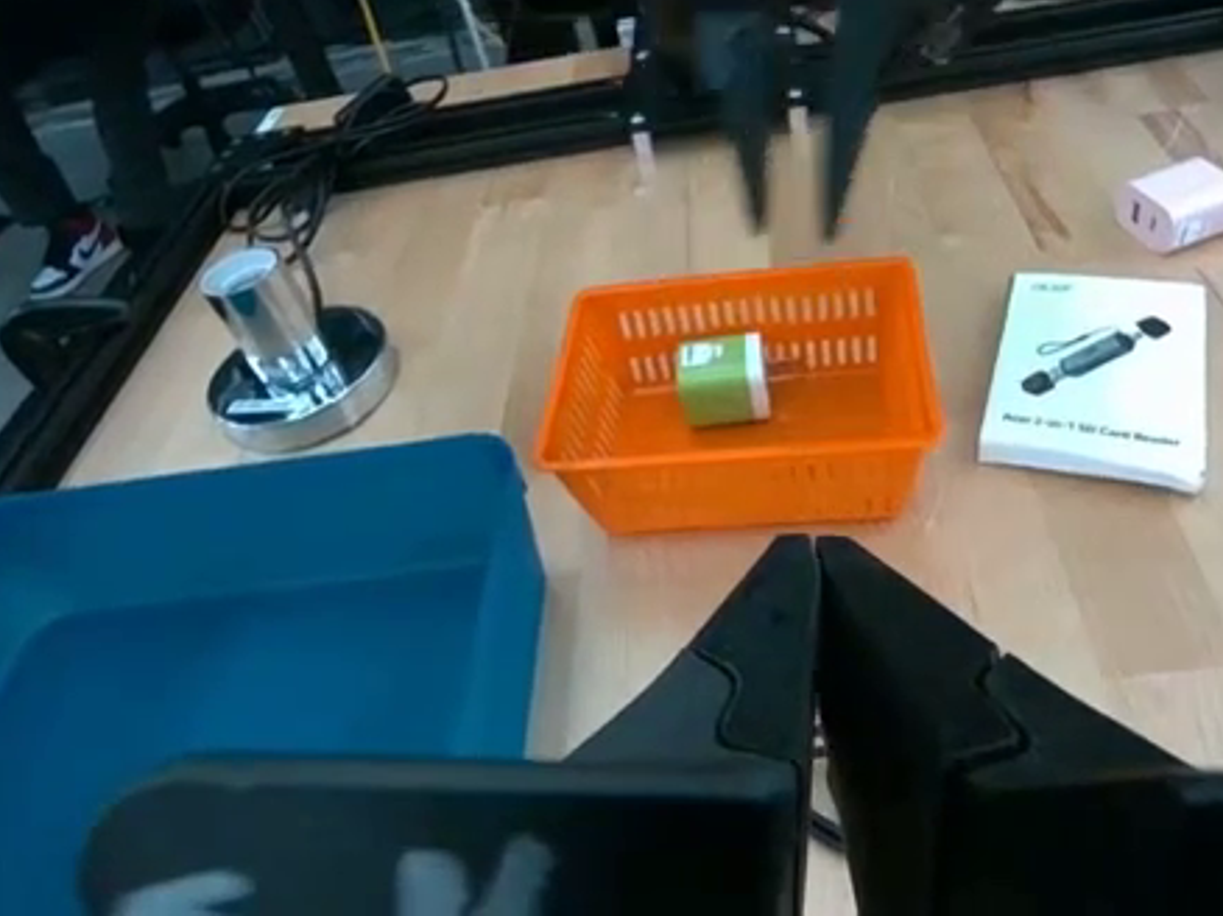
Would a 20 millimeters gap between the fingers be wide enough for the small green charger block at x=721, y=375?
No.
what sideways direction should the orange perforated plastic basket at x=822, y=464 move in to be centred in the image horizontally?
Left.
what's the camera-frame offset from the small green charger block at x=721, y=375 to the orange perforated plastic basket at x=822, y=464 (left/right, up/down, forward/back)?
Right by 36 millimeters, down by 36 millimeters and back by 65 millimeters.
